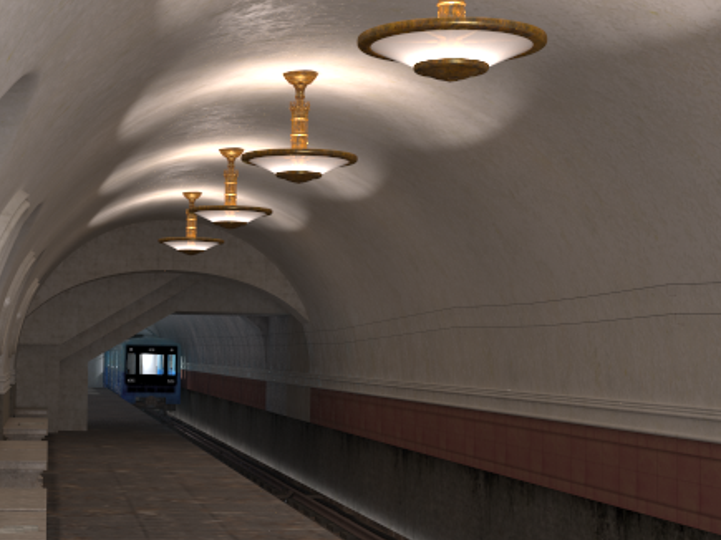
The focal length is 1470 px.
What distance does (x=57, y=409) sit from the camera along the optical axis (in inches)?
1093

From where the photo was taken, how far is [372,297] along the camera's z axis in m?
21.7

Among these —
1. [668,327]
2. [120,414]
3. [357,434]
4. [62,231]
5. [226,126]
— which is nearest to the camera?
[668,327]

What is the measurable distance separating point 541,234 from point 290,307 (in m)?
13.8

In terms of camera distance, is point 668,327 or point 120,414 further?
point 120,414

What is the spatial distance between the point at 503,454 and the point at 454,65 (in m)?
9.17

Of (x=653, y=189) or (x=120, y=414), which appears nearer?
(x=653, y=189)

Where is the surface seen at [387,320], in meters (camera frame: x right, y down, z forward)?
(0.37, 0.73, 21.28)

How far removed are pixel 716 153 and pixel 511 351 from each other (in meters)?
6.24

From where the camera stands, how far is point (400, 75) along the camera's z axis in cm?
1241

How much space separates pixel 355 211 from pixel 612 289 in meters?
6.56

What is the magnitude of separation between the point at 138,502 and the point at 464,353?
4.60 meters

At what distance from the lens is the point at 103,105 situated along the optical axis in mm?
10299

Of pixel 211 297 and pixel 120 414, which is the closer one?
pixel 211 297

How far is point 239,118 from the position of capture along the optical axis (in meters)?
15.1

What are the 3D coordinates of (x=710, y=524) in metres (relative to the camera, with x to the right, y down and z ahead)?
(2.62, 1.92, 11.39)

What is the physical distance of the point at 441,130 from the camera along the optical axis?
1364 cm

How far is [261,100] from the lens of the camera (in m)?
14.0

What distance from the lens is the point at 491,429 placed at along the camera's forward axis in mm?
16793

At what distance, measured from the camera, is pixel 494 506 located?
1694 cm

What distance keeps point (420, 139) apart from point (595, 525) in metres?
3.99

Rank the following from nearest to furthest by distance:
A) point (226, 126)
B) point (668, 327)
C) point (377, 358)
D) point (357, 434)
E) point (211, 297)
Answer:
point (668, 327), point (226, 126), point (377, 358), point (357, 434), point (211, 297)

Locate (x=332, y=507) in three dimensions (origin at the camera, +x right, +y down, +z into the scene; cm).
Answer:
(-48, 400, 2477)
